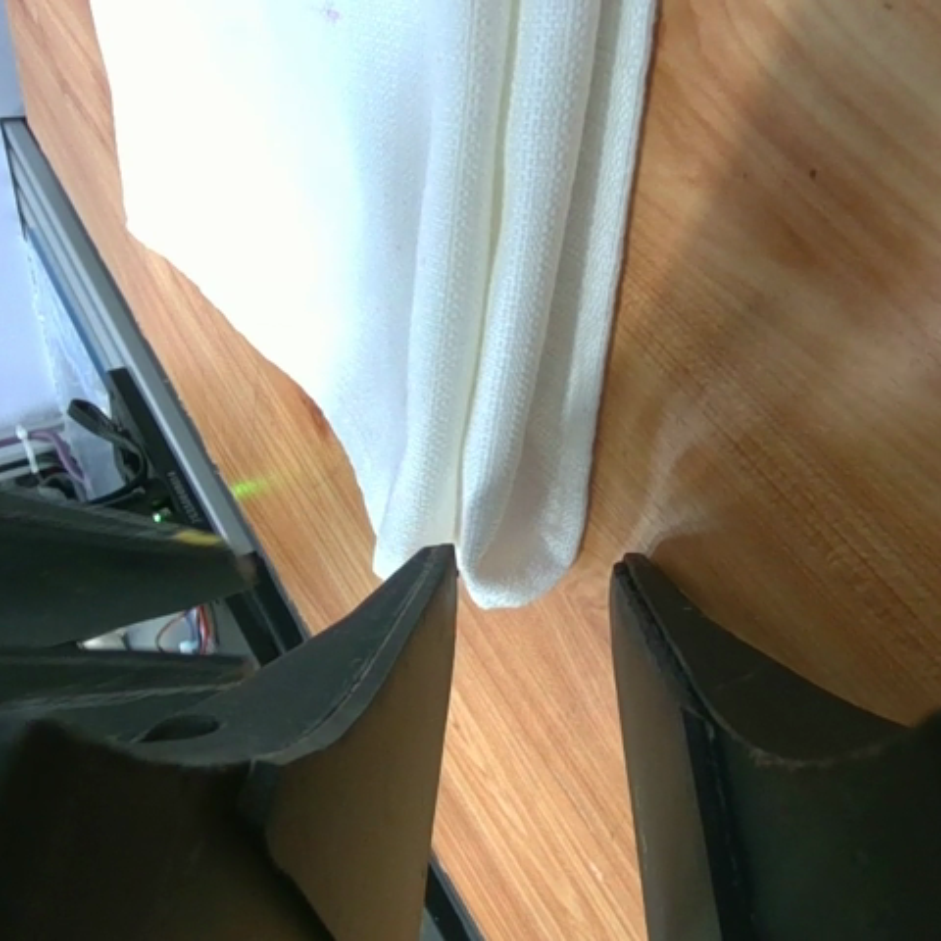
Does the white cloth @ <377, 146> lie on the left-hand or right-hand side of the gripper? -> Left
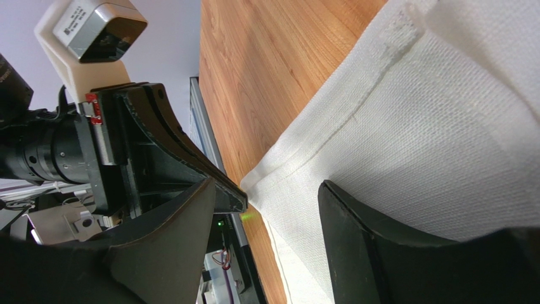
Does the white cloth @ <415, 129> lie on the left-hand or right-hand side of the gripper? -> Right
